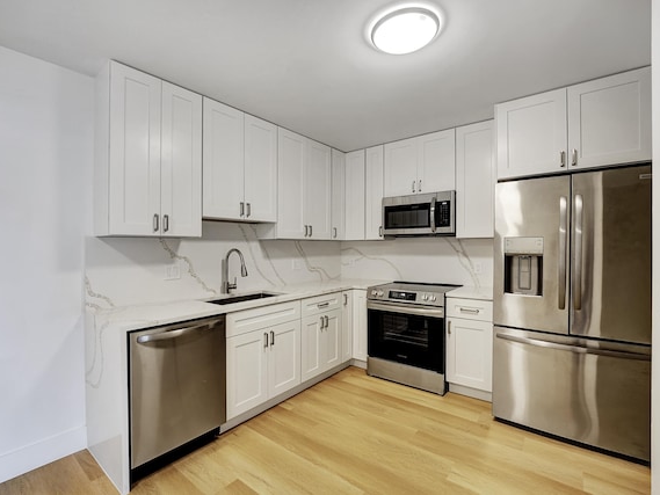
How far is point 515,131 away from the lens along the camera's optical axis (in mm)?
2506

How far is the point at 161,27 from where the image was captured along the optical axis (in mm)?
1661

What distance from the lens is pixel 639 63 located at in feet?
6.75

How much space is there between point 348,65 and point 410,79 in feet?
1.50

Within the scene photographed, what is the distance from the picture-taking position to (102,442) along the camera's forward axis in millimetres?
1934

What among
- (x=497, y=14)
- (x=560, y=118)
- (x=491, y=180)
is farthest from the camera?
(x=491, y=180)

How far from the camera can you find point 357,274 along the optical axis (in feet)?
13.9

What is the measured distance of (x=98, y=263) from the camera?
7.08ft

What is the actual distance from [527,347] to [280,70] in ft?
8.38

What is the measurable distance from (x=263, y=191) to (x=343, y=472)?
85.6 inches

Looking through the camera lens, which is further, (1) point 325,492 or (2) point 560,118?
(2) point 560,118

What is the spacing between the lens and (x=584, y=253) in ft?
7.19

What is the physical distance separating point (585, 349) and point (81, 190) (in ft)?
11.4

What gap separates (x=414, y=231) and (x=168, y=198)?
2.24 metres

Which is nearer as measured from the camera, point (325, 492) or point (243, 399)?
point (325, 492)

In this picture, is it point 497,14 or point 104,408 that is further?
point 104,408

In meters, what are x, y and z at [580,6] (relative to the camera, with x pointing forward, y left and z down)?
(1.56, -1.16, -1.12)

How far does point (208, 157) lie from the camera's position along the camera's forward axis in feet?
8.07

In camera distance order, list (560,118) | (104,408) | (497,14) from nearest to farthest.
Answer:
(497,14) < (104,408) < (560,118)

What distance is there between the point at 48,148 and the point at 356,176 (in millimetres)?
2768

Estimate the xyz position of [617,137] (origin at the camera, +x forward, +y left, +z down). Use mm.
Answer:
(2157, -1842, -706)

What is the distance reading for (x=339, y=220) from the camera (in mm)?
3831

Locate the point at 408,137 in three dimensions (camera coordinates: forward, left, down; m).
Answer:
(3.41, -0.81, -1.14)
